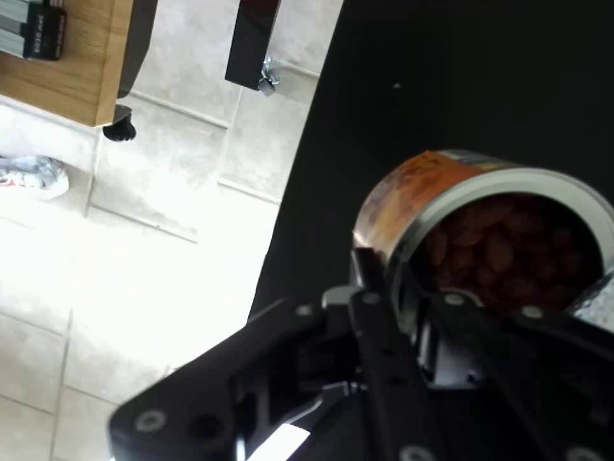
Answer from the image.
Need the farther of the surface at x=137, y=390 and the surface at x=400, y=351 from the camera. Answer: the surface at x=137, y=390
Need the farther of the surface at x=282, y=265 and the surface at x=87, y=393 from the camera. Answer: the surface at x=87, y=393
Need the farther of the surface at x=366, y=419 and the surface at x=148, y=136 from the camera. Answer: the surface at x=148, y=136
